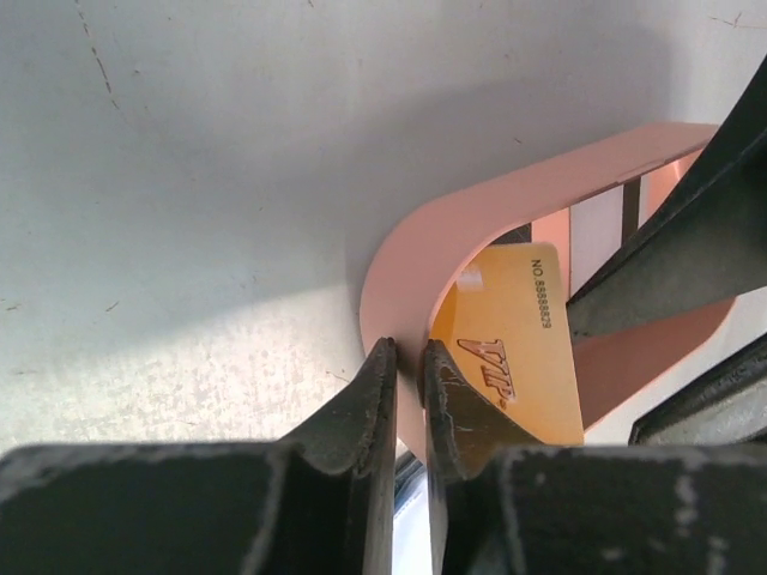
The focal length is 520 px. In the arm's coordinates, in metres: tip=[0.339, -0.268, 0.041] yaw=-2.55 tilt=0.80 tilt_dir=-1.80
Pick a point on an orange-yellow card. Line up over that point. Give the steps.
Orange-yellow card: pixel (501, 326)
Spot straight below the gripper: (367, 322)
Gap right in the picture ≈ 0.025 m
Gap up in the picture ≈ 0.005 m
Picture right, in the arm's axes = (cos(yaw), sin(yaw)) = (cos(-2.55), sin(-2.55)) = (-0.830, -0.558)
Picture up, in the arm's axes = (-sin(yaw), cos(yaw)) = (0.558, -0.830)
Move = gap right × picture right + gap up × picture up = 0.025 × (-0.830, -0.558) + 0.005 × (0.558, -0.830) = (-0.018, -0.018) m
New position = tip + move = (0.339, -0.268) + (-0.018, -0.018) = (0.321, -0.286) m
Length of the move = √((-0.018)² + (-0.018)²) = 0.025 m
Lined up to begin with (within 0.02 m)? 0.025 ≥ 0.02, so no
